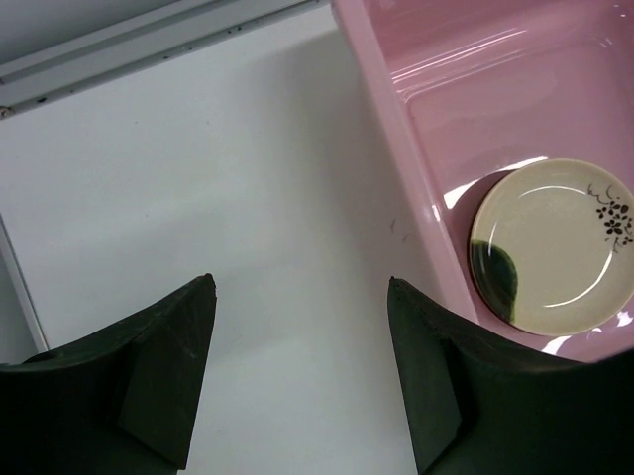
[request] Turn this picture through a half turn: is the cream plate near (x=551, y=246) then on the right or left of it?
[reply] left
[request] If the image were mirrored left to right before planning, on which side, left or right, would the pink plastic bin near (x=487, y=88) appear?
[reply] left
